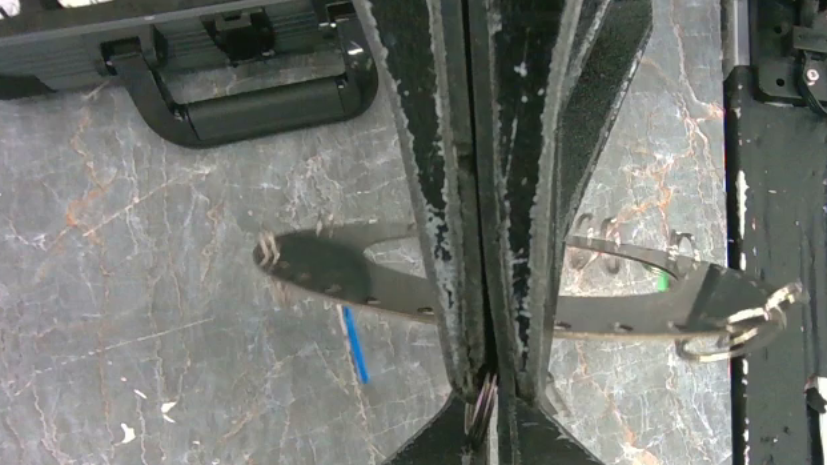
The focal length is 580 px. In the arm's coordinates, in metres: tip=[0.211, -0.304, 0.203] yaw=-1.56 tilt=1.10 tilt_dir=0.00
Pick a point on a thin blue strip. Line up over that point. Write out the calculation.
Thin blue strip: pixel (352, 345)
Spot straight below the gripper: (494, 372)
Offset right in the picture ≈ -0.080 m
Offset up in the picture ≈ 0.033 m
Picture right, in the arm's axes = (cos(yaw), sin(yaw)) = (cos(-1.56), sin(-1.56)) = (0.011, -1.000)
Picture up, in the arm's axes = (-sin(yaw), cos(yaw)) = (1.000, 0.011)
Move = offset right × picture right + offset up × picture up = -0.080 × (0.011, -1.000) + 0.033 × (1.000, 0.011) = (0.032, 0.080) m
New position = tip + move = (0.211, -0.304) + (0.032, 0.080) = (0.243, -0.224) m
Distance to move = √(0.032² + 0.080²) = 0.086 m
Lined up before the move (within 0.02 m)? 0.086 ≥ 0.02, so no
